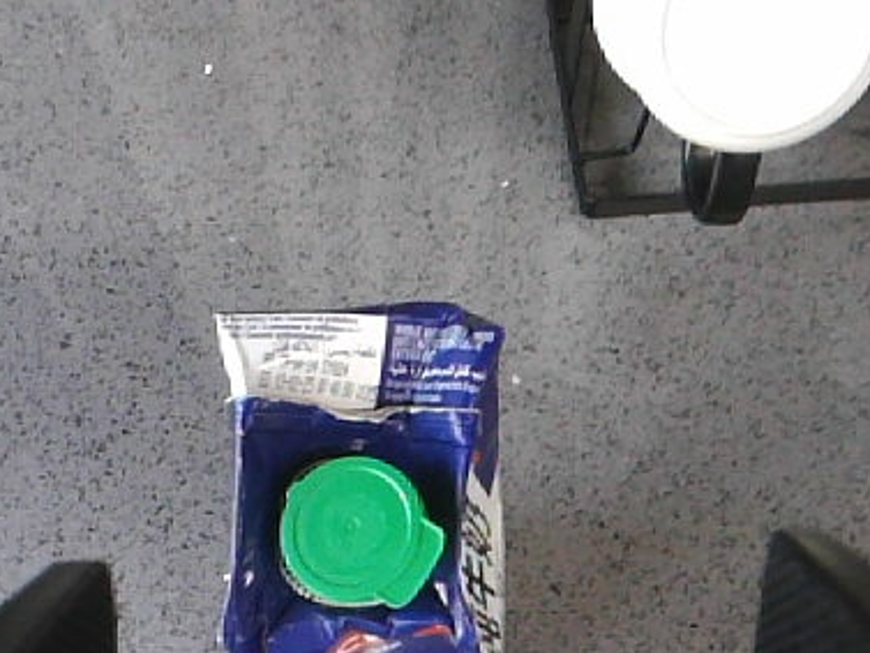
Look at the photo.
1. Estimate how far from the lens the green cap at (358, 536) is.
About 239 millimetres
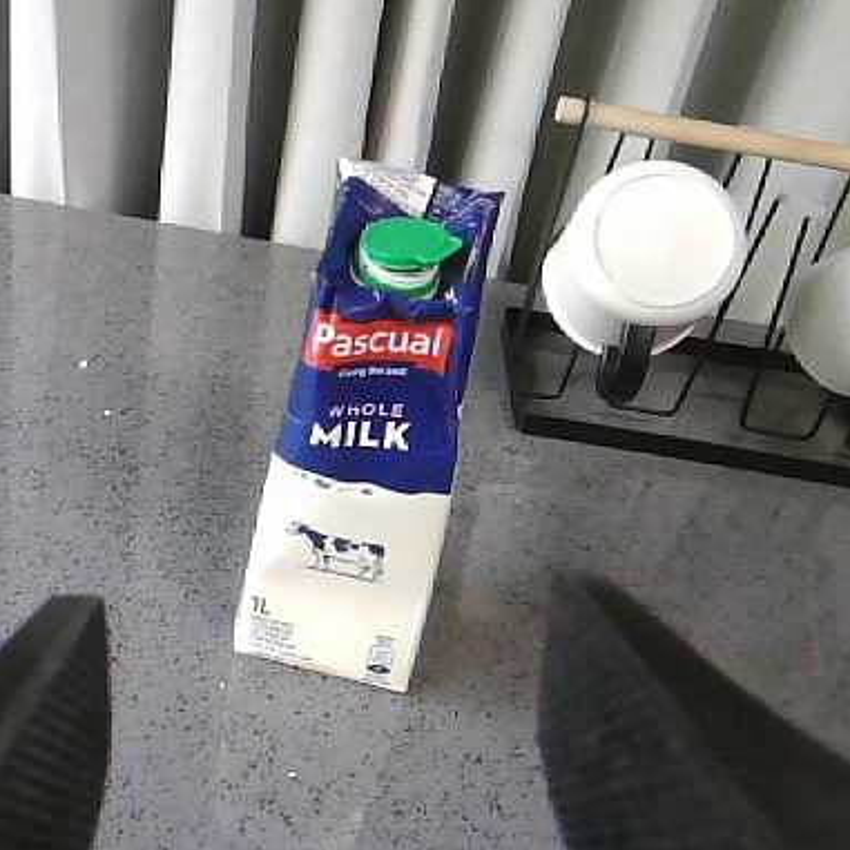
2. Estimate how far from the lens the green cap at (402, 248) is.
About 372 millimetres
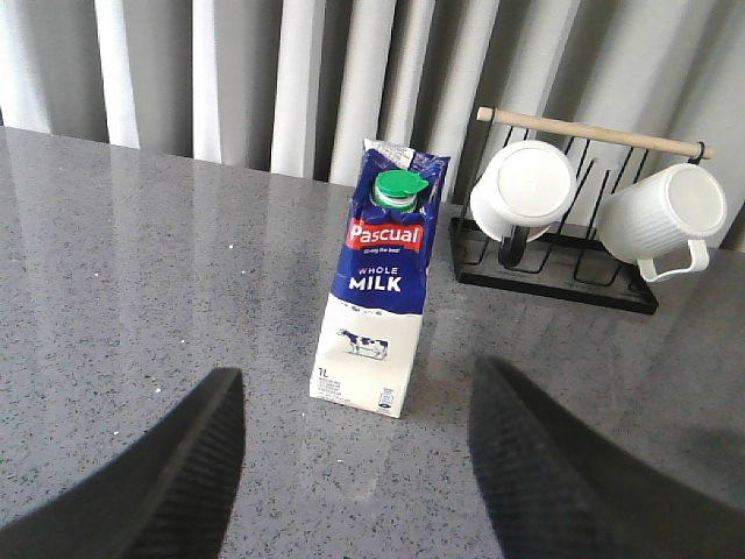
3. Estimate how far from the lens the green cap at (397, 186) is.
About 371 millimetres
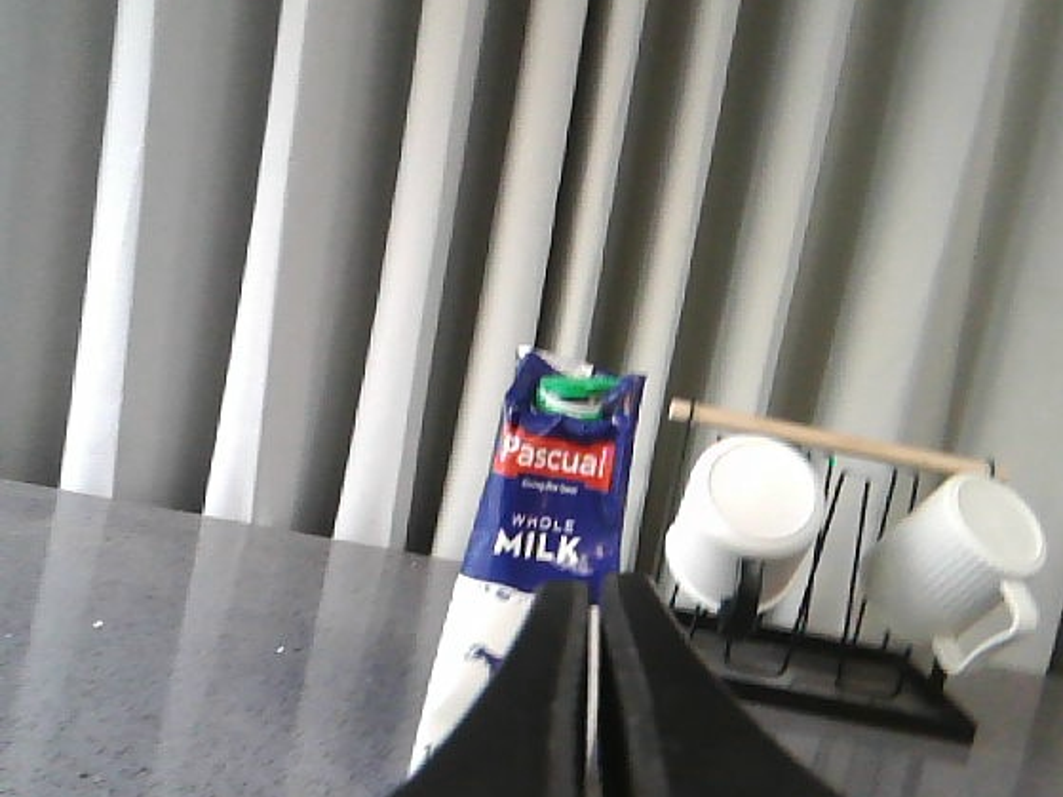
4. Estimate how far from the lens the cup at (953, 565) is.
About 600 millimetres
